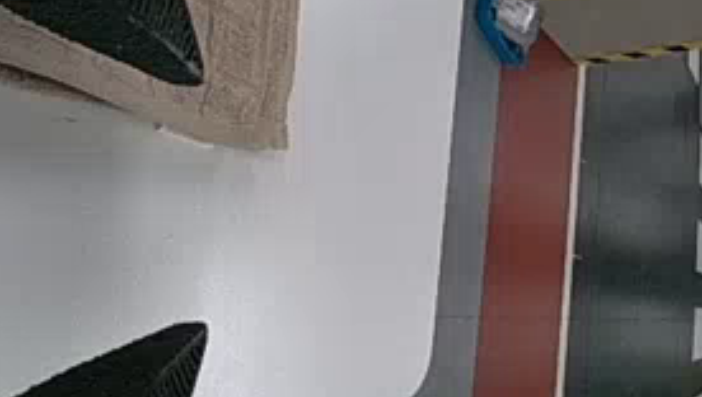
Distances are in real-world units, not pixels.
* **the point at (637, 311) → the point at (454, 204) length:** 2.63 m
* **the point at (454, 204) depth value:** 1.92 m
* **camera depth of the point at (632, 291):** 3.64 m
* **direct distance the point at (484, 179)–the point at (609, 143):** 1.59 m
* **farther from camera (the point at (637, 311) vs the point at (484, 179)):** The point at (637, 311)
